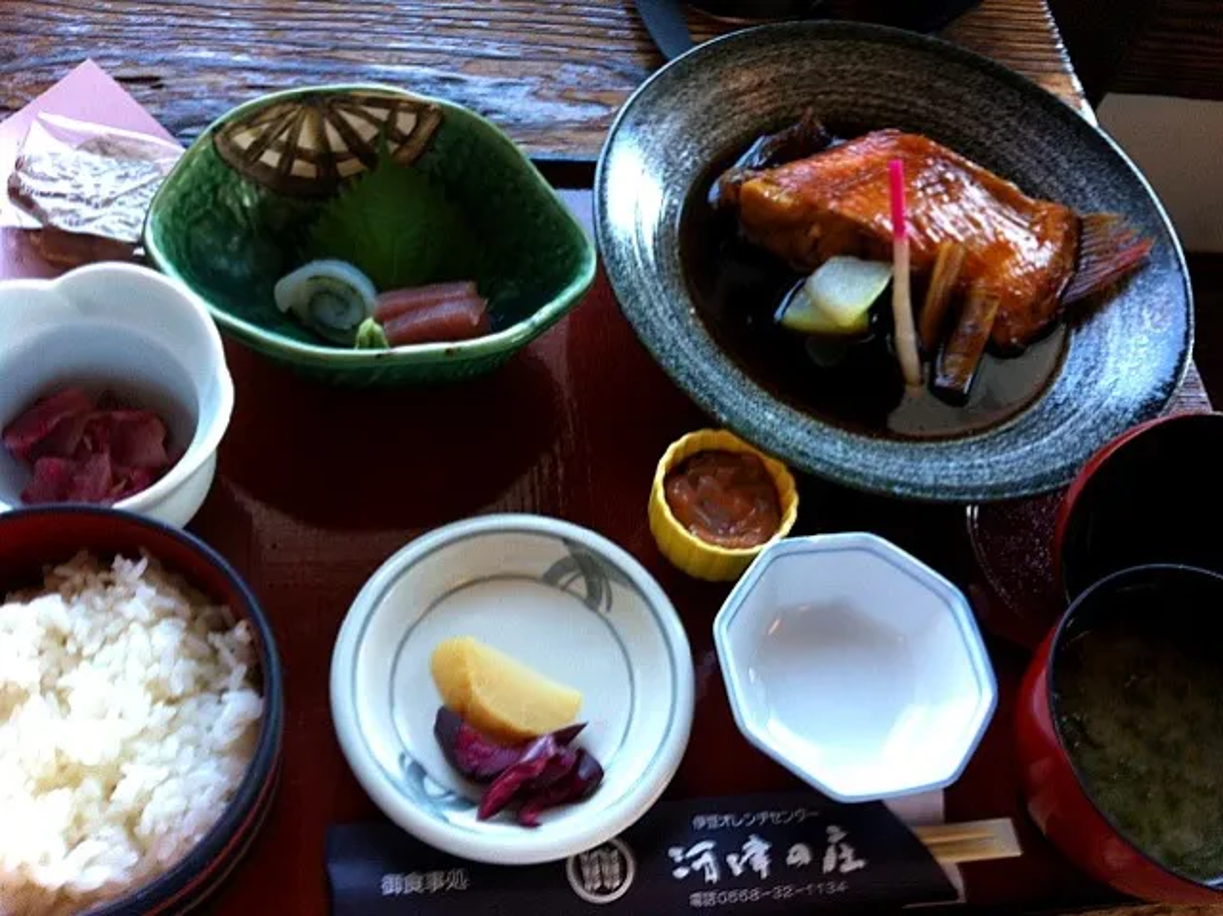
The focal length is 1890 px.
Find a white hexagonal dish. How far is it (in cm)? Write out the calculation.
Position in the image: (855, 666)
Endpoints: (744, 576), (967, 758)
Span in the image = √((967 − 744)² + (758 − 576)²) = 288 px
Actual span ≈ 9.5 cm
Distance = focal length × actual span ÷ span in the image = 1890 × 9.5 ÷ 288 = 62.3 cm
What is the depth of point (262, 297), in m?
0.690
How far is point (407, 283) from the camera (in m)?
0.704
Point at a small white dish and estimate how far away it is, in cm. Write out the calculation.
Position in the image: (541, 630)
Endpoints: (331, 683), (690, 672)
Span in the image = √((690 − 331)² + (683 − 672)²) = 359 px
Actual span ≈ 11.8 cm
Distance = focal length × actual span ÷ span in the image = 1890 × 11.8 ÷ 359 = 62.1 cm
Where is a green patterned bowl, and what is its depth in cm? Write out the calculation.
Position in the image: (295, 182)
Endpoints: (157, 197), (593, 255)
Span in the image = √((593 − 157)² + (255 − 197)²) = 440 px
Actual span ≈ 15.9 cm
Distance = focal length × actual span ÷ span in the image = 1890 × 15.9 ÷ 440 = 68.3 cm
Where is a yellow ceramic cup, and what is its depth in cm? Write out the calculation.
Position in the image: (692, 544)
Endpoints: (686, 572), (744, 442)
Span in the image = √((744 − 686)² + (572 − 442)²) = 142 px
Actual span ≈ 4.8 cm
Distance = focal length × actual span ÷ span in the image = 1890 × 4.8 ÷ 142 = 63.9 cm
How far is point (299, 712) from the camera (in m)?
0.610
